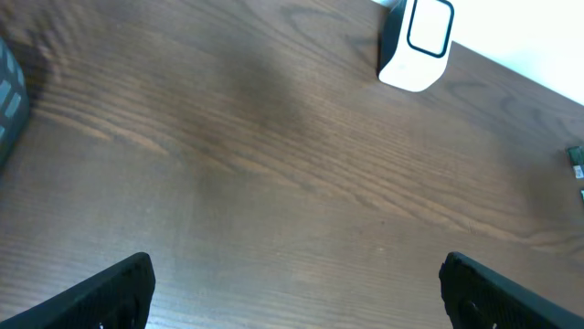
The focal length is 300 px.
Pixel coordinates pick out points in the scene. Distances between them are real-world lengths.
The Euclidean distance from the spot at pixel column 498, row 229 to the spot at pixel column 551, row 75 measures 36.7 centimeters.
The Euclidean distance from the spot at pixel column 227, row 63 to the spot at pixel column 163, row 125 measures 11.6 centimeters.
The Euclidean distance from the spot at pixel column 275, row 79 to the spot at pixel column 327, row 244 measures 22.9 centimeters.
